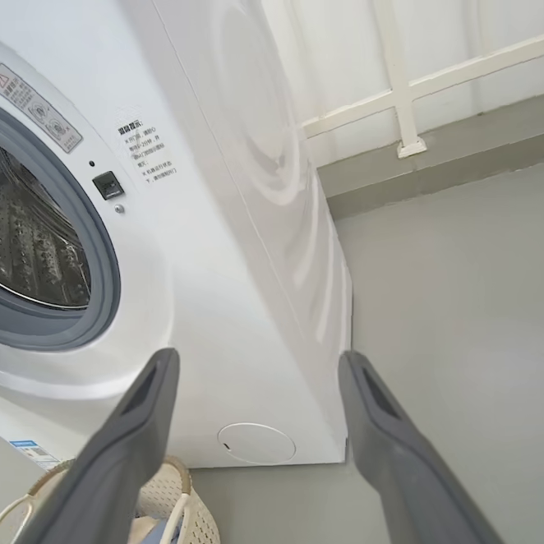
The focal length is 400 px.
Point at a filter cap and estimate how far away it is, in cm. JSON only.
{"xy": [255, 444], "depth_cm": 53.4}
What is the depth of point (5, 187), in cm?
65.6
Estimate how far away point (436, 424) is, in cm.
53.1
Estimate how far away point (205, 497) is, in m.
0.59
